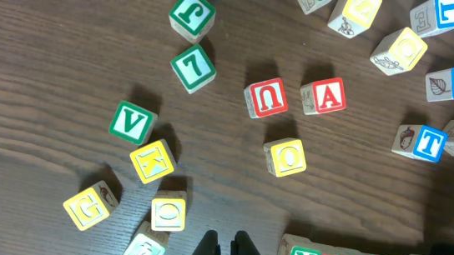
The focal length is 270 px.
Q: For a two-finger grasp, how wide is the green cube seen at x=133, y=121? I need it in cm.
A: 3.2
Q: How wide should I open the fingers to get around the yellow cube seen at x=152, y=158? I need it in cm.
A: 3.4
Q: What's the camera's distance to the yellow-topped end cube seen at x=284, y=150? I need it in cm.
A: 24.7
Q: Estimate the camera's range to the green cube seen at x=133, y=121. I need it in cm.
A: 23.2
